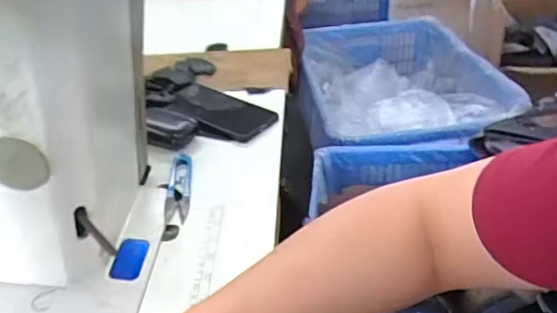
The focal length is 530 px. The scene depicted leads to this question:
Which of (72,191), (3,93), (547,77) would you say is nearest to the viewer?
(3,93)

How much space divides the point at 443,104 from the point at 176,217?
887mm

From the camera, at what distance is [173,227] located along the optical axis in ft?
1.783

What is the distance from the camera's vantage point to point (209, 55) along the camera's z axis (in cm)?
91.0

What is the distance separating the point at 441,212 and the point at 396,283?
59mm

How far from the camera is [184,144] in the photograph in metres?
0.657

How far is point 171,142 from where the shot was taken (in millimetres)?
652

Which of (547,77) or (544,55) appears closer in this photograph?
(547,77)

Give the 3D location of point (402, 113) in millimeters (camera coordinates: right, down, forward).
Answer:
(280, -98, 1194)

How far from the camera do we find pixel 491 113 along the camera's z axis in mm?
1143

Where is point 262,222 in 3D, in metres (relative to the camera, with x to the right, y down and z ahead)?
(-0.017, 0.073, 0.588)

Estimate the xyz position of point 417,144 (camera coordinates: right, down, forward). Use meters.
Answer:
(0.265, -0.023, 1.011)

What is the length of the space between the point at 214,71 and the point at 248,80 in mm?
57

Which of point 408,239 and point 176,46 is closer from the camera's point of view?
point 408,239

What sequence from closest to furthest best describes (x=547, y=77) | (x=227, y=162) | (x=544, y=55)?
(x=227, y=162)
(x=547, y=77)
(x=544, y=55)

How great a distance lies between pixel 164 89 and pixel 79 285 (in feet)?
1.196

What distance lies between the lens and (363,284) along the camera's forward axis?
357 mm

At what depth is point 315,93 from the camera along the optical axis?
134.4cm

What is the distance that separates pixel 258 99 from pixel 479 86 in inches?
29.83

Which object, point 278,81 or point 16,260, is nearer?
point 16,260

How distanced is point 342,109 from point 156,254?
1051 mm

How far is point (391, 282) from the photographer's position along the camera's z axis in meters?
0.363

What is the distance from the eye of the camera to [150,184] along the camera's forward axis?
60.5 cm
